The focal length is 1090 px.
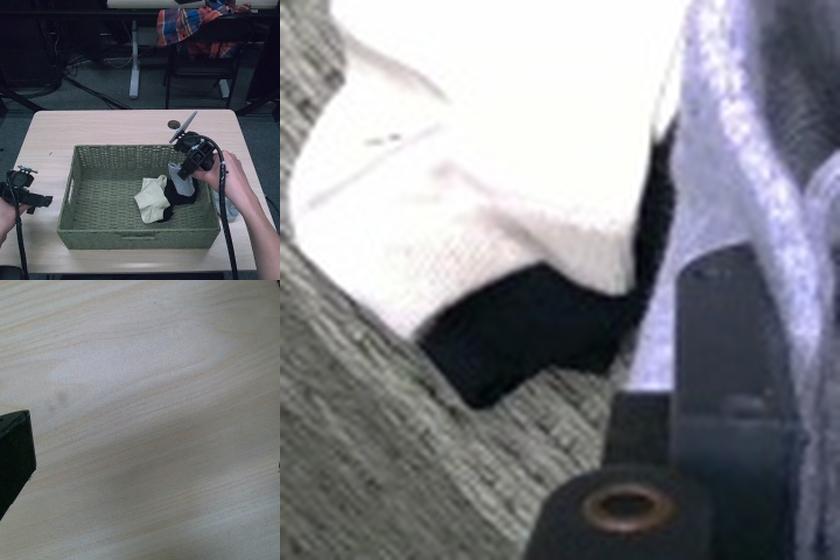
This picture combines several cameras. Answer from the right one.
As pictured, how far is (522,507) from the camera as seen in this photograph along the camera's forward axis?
26.2 cm

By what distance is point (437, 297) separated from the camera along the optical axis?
22.9 cm

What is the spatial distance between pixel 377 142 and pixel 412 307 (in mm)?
40

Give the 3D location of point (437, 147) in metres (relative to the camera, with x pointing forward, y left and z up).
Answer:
(0.228, 0.024, 0.027)

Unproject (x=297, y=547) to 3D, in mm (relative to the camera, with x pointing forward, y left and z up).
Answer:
(272, 62, -64)

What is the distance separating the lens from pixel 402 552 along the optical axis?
26.7cm

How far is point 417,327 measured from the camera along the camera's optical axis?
0.23 m

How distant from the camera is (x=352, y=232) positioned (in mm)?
233

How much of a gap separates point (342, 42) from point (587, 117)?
0.07 m

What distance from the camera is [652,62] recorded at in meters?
0.21

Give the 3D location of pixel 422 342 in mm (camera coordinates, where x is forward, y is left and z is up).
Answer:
(236, 28, -13)

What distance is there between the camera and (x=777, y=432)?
0.246ft

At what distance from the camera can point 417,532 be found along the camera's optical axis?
26.6cm

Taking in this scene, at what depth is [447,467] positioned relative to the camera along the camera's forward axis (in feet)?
0.87

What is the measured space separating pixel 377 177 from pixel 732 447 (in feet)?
0.55
